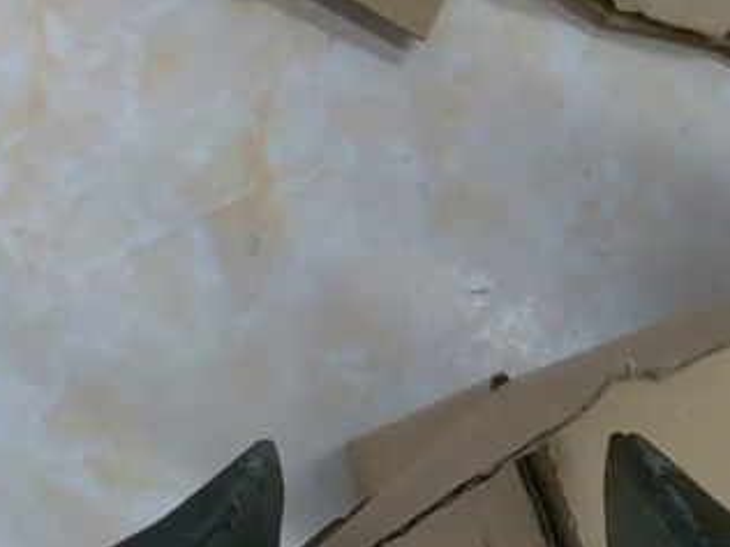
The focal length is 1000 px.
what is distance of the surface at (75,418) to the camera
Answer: 13.3 in
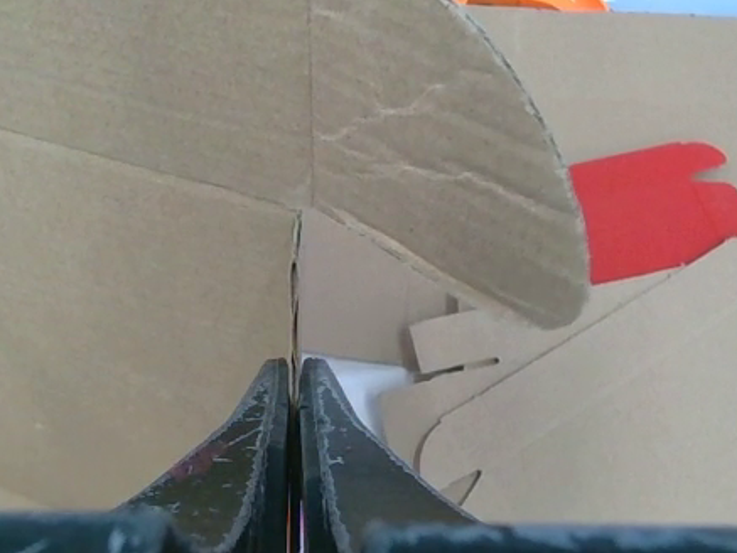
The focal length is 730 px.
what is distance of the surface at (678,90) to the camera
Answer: 18.2 in
